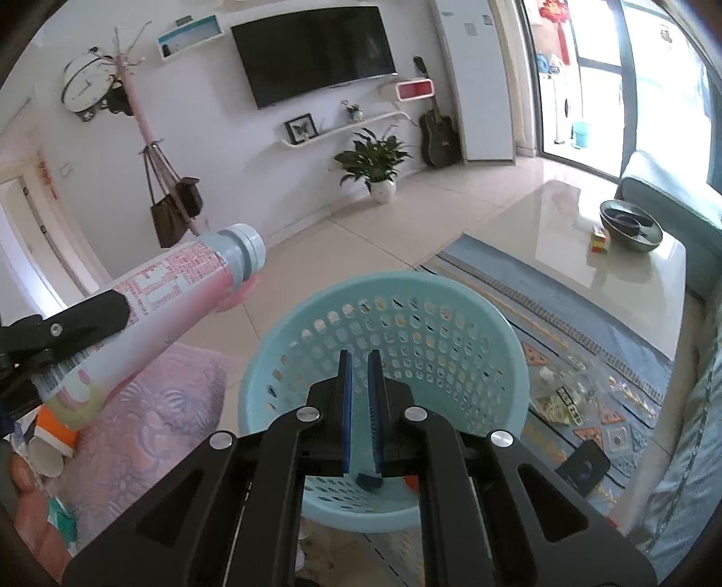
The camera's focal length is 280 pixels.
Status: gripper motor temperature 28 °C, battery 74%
Prompt: Has pixel (375, 140) got more than 400cm of space between it and the camera? Return JSON.
Response: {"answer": false}

Prompt: Which one is more in the foreground, pixel (236, 137) or the point seen at (149, 407)? Return JSON.
Response: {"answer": "point seen at (149, 407)"}

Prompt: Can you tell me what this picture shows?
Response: A bright living room seen from a gripper's camera, with a light blue perforated basket in front, a pink-labelled bottle held at the left, and a wall-mounted TV in the background.

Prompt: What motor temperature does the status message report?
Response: 28 °C

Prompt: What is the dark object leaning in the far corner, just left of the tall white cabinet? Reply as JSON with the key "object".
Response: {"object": "guitar"}

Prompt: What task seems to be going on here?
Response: A bottle is being held up by a gripper on the left, perhaps to be put into the basket.

